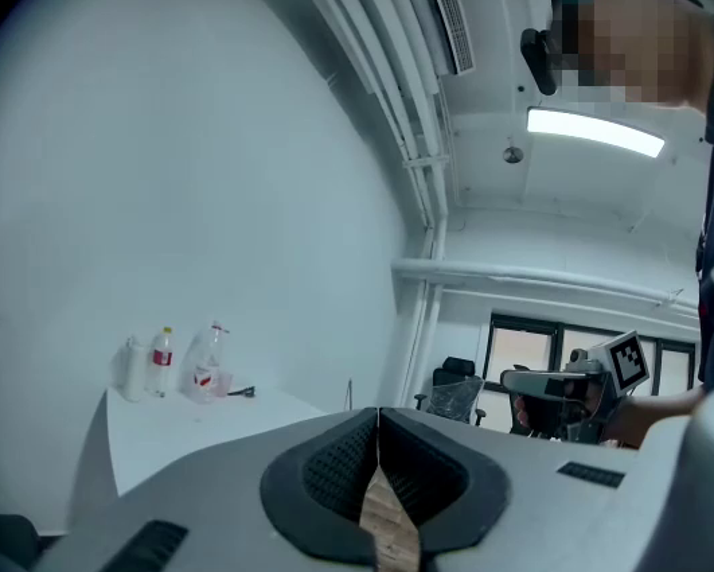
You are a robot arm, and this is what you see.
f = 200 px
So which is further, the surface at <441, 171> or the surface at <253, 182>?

surface at <441, 171>

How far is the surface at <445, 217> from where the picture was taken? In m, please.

2.26

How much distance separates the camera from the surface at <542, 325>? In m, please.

1.97

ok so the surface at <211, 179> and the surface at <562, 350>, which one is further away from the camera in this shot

surface at <562, 350>

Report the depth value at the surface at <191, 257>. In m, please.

0.67

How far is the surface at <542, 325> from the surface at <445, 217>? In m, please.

1.89

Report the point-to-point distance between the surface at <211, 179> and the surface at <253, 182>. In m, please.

0.20

